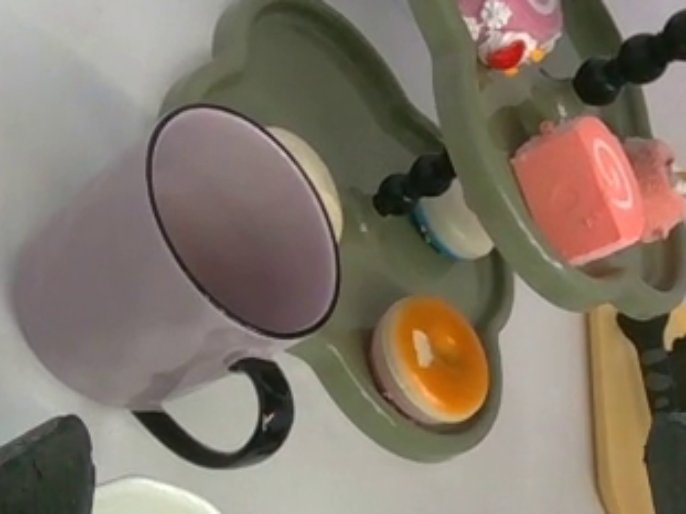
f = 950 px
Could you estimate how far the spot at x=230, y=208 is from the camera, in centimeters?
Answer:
37.2 cm
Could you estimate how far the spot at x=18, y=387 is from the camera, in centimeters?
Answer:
33.5 cm
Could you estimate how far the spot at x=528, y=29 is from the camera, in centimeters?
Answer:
40.6 cm
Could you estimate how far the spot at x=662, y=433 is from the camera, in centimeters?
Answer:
14.0 cm
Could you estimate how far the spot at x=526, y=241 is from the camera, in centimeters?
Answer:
37.9 cm
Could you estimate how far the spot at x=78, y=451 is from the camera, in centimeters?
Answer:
14.1 cm
